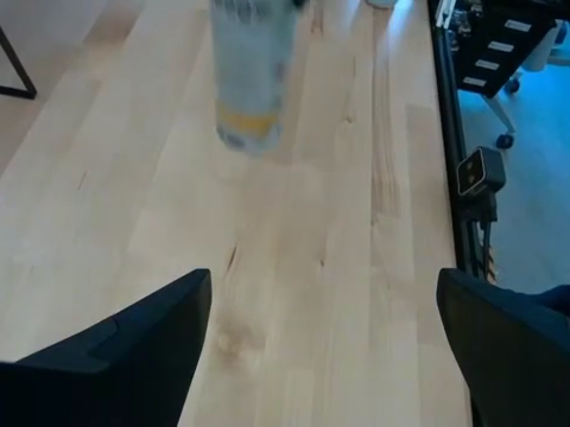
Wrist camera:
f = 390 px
The depth at the spot at (487, 356) is 82 millimeters.
Measured from the camera, the spot at (538, 341) is 67 millimeters away.
Looking at the spot at (418, 159) and the spot at (542, 95), what sits nearer the lens is the spot at (418, 159).
Of the spot at (532, 247) and the spot at (108, 37), the one in front from the camera's view is the spot at (108, 37).
The distance from the camera to the spot at (2, 216) is 356 millimeters.
Measured point to point, the spot at (538, 341) and the spot at (108, 37) are 561 millimeters apart.
